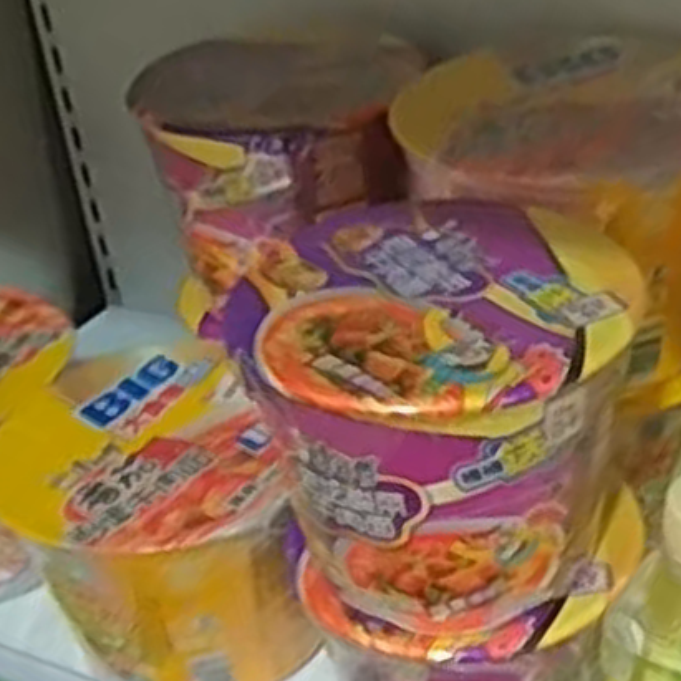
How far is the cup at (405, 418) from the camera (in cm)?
43.0
